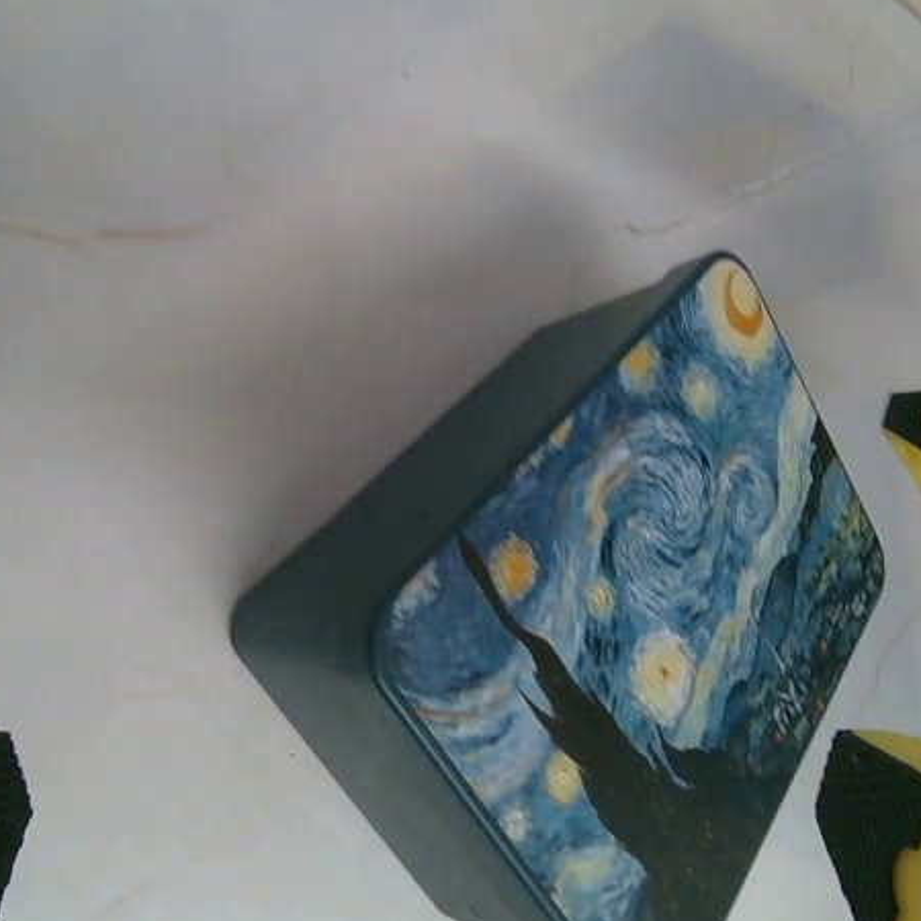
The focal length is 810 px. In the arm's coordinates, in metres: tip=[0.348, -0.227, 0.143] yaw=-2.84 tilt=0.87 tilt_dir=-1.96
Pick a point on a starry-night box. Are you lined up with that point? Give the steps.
Starry-night box: pixel (561, 647)
Spot straight below the gripper: (106, 698)
Error right in the image ≈ 0.076 m
Error up in the image ≈ 0.011 m
Image right, in the arm's axes = (cos(yaw), sin(yaw)) = (cos(-2.84), sin(-2.84)) = (-0.955, -0.297)
Image up, in the arm's axes = (-sin(yaw), cos(yaw)) = (0.297, -0.955)
Move = error right × image right + error up × image up = 0.076 × (-0.955, -0.297) + 0.011 × (0.297, -0.955) = (-0.069, -0.033) m
New position = tip + move = (0.348, -0.227) + (-0.069, -0.033) = (0.279, -0.260) m
Length of the move = √((-0.069)² + (-0.033)²) = 0.076 m
Lined up (within 0.02 m)? 0.076 ≥ 0.02, so no
